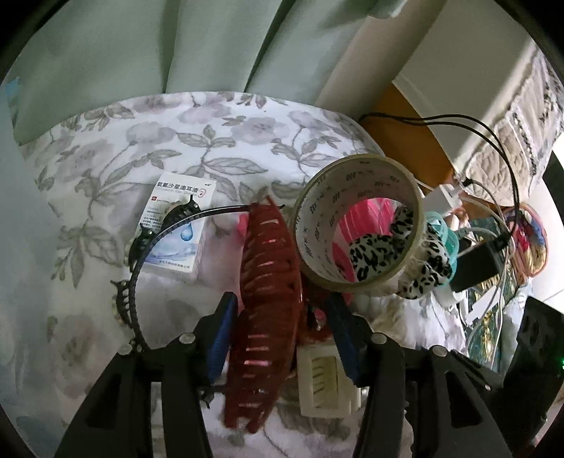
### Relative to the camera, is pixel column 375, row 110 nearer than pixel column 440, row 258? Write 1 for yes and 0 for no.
0

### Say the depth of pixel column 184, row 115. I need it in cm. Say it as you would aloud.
twenty-one centimetres

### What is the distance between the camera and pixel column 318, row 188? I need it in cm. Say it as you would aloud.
fourteen centimetres

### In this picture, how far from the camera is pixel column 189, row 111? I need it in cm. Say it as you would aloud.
twenty-two centimetres

